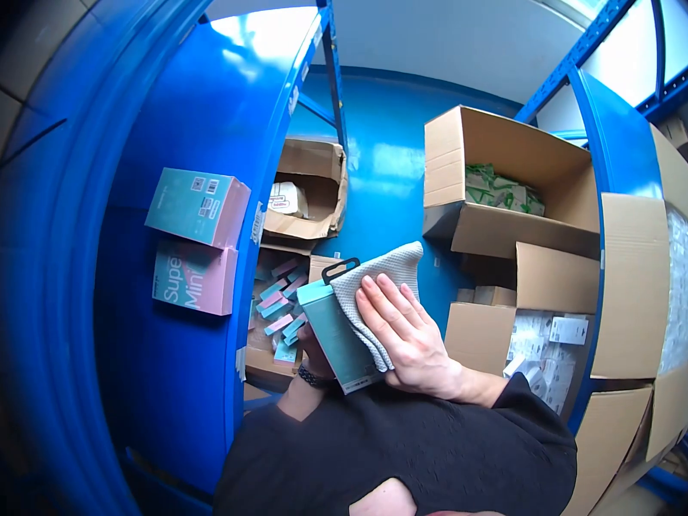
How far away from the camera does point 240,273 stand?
1.467 ft

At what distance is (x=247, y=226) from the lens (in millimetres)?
453

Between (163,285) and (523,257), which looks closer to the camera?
(163,285)

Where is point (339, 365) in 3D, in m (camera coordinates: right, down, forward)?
(-0.007, 0.138, 0.324)

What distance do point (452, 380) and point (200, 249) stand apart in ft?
1.430

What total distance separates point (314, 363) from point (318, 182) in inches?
46.64

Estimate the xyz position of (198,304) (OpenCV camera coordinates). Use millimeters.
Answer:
(-248, 78, 400)

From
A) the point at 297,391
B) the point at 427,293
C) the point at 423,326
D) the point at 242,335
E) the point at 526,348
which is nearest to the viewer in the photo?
the point at 423,326

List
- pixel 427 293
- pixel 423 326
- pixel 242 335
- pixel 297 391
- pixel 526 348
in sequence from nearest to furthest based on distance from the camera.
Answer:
pixel 423 326, pixel 297 391, pixel 242 335, pixel 526 348, pixel 427 293

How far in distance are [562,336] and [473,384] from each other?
0.788 metres

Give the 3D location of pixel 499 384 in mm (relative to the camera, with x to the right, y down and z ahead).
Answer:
(254, 210, 350)

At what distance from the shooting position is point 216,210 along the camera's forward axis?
370 millimetres

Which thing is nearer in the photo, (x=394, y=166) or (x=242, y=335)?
(x=242, y=335)

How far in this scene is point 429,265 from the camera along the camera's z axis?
1471 mm

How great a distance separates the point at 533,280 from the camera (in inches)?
32.45

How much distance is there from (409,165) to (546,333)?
3.933ft

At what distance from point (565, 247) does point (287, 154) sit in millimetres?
1349

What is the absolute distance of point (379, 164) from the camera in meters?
1.536

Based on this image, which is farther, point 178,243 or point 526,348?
point 526,348

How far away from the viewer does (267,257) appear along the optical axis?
1.441 metres

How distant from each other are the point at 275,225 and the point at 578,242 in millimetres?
1409

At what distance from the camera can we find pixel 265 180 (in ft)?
1.560

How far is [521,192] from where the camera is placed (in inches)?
50.64
